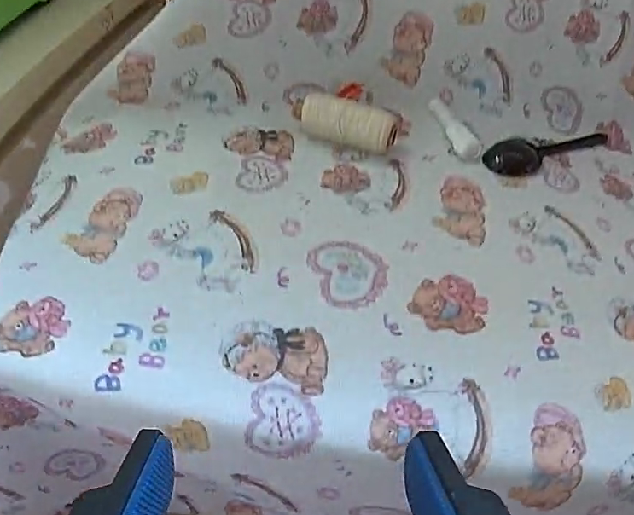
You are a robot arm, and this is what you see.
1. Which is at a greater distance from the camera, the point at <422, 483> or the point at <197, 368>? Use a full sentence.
When the point at <422, 483> and the point at <197, 368> are compared by camera distance, the farther is the point at <197, 368>.
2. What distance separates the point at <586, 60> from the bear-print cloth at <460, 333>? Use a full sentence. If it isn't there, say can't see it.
The actual distance between the point at <586, 60> and the bear-print cloth at <460, 333> is close to 0.222 m.
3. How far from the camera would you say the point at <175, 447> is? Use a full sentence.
Seen from the camera, the point at <175, 447> lies at a depth of 0.172 m.
